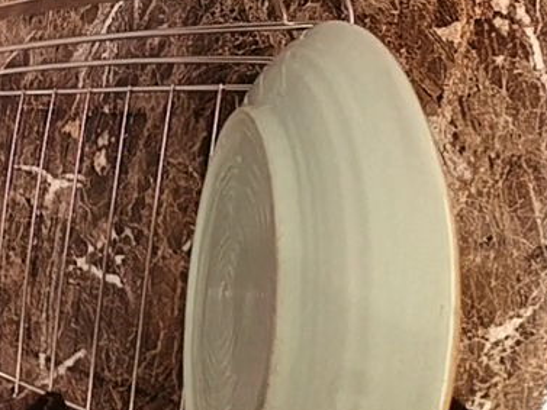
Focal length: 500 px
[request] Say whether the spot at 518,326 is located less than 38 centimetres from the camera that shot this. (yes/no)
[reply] Yes.
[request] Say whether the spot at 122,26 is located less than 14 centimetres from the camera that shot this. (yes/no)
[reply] No.
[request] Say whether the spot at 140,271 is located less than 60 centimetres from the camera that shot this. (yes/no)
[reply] Yes.
